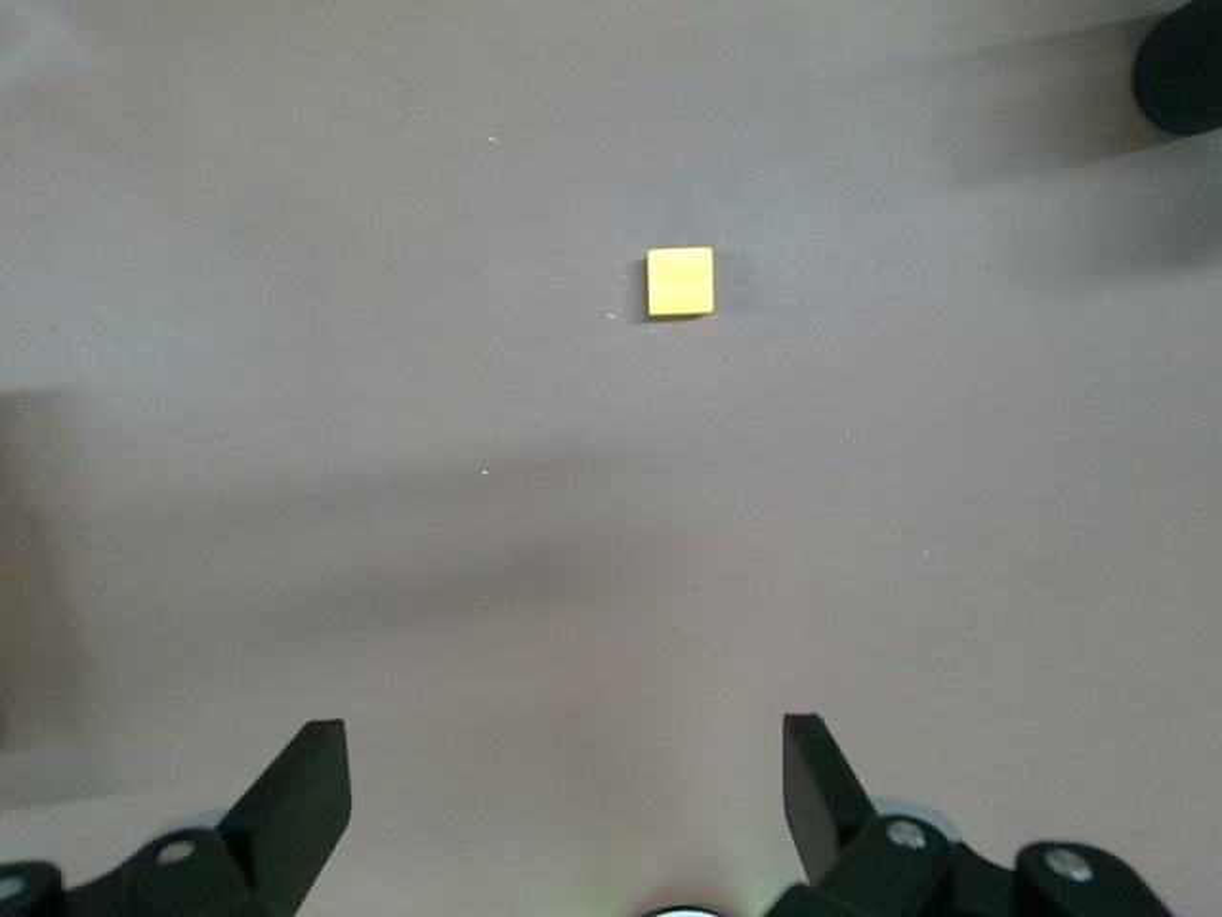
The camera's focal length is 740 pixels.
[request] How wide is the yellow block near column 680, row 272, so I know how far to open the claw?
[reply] 5 centimetres wide.
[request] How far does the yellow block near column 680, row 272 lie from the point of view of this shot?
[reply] The yellow block near column 680, row 272 sits about 58 centimetres away.
